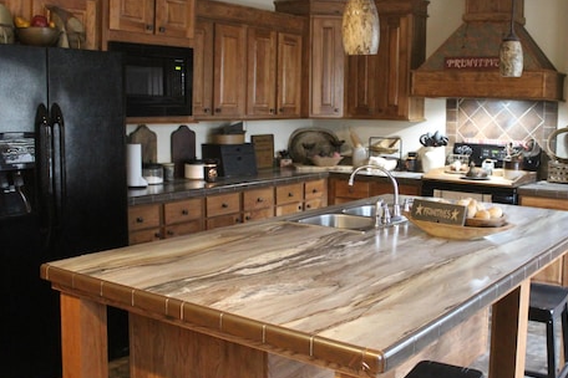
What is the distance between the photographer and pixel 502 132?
5.76m

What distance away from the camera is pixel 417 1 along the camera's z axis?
233 inches

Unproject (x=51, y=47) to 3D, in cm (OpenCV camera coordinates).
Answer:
(-123, -75, 379)

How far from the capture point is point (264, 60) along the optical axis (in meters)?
5.82

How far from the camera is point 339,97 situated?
628 cm

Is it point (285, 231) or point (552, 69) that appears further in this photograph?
point (552, 69)

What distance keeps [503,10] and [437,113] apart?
1.13m

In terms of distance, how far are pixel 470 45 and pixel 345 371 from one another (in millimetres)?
4264

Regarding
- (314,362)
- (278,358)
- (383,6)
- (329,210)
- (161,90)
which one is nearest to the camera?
(314,362)

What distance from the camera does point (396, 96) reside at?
19.8 ft

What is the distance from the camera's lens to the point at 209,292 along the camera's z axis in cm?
223

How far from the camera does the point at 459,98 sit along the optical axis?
5935 mm

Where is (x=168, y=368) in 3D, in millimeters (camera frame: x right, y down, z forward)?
(-426, 668, 2678)

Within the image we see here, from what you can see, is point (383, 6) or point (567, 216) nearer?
point (567, 216)

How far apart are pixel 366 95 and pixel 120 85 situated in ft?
8.94

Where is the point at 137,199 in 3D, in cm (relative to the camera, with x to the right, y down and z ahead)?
(-91, 6, 445)

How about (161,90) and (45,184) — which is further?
(161,90)

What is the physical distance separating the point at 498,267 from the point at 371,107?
378 cm

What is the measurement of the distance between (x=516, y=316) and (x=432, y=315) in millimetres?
1004

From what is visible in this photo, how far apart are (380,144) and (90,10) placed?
2.97 metres

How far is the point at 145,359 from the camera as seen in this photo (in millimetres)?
2740

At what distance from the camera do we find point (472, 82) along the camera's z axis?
5.50 meters

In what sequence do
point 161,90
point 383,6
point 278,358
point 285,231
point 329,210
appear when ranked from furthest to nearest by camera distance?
point 383,6, point 161,90, point 329,210, point 285,231, point 278,358
